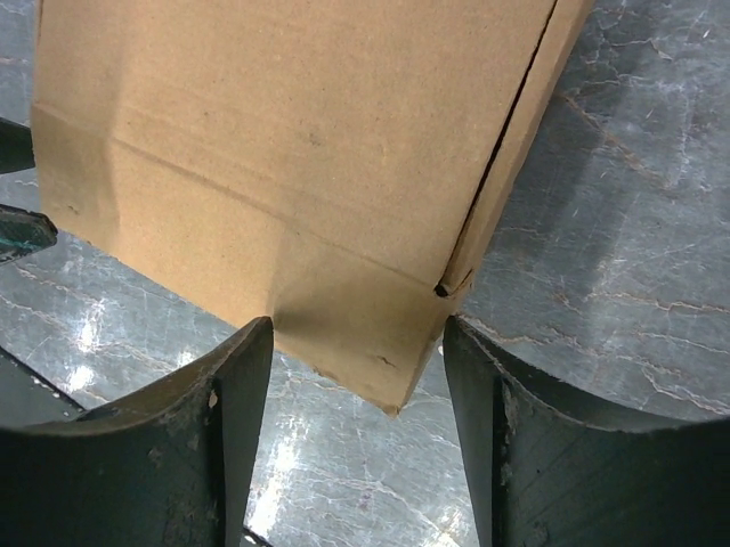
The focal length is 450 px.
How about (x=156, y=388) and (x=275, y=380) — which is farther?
(x=275, y=380)

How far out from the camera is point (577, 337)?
0.541 ft

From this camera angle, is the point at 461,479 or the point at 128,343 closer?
the point at 461,479

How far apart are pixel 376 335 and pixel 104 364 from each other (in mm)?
208

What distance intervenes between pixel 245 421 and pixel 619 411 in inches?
3.30

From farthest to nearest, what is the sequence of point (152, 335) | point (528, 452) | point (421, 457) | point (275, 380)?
point (152, 335) > point (275, 380) > point (421, 457) > point (528, 452)

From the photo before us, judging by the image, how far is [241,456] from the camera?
10.8 centimetres

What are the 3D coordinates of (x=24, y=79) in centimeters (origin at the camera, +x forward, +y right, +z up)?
(24.8, -19.0, 11.0)

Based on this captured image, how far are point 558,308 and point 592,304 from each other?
0.01m

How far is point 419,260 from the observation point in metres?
0.12

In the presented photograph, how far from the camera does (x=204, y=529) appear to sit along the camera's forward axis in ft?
0.28

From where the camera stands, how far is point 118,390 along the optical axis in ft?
0.87

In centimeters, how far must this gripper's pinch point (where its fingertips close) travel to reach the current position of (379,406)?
2.6

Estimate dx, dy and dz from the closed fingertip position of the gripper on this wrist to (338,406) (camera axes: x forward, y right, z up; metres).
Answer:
(0.059, -0.009, -0.044)

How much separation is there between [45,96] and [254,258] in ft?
0.36

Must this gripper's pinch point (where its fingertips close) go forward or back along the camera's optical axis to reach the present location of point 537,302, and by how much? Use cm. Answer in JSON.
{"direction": "forward", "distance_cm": 1.9}

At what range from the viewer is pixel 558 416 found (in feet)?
0.23

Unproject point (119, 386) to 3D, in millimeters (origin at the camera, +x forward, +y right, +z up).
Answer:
(263, -145, -67)

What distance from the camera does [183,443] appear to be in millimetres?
74

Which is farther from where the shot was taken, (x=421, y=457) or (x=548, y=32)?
(x=421, y=457)

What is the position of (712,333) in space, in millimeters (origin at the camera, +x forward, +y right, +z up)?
(149, 118, -20)

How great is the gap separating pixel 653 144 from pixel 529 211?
4.4 centimetres

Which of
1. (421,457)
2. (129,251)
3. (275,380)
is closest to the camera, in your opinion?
(129,251)

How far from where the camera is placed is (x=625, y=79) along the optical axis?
145 millimetres

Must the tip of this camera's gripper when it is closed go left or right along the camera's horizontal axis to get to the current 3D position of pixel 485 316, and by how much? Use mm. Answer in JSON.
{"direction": "right", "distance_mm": 51}

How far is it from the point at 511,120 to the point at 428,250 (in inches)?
1.53

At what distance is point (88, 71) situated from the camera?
15.8cm
